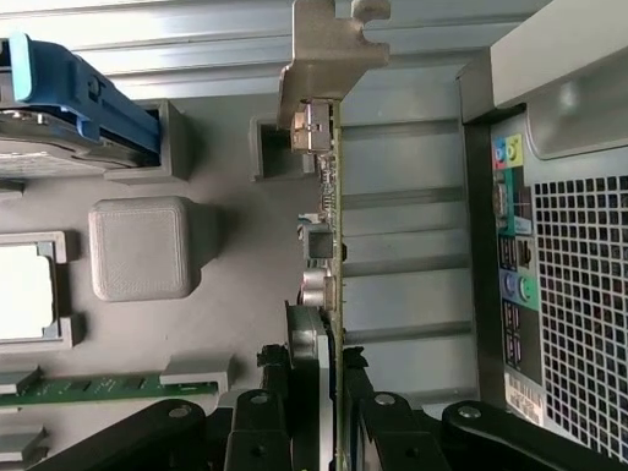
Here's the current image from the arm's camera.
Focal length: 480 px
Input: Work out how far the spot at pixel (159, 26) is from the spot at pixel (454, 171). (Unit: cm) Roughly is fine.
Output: 19 cm
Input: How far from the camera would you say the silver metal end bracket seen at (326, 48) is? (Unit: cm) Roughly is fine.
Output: 11 cm
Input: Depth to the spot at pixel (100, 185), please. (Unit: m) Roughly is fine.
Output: 0.27 m
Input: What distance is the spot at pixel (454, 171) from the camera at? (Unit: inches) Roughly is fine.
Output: 11 in
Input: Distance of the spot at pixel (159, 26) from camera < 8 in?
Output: no
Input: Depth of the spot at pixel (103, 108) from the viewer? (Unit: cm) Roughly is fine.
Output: 15 cm
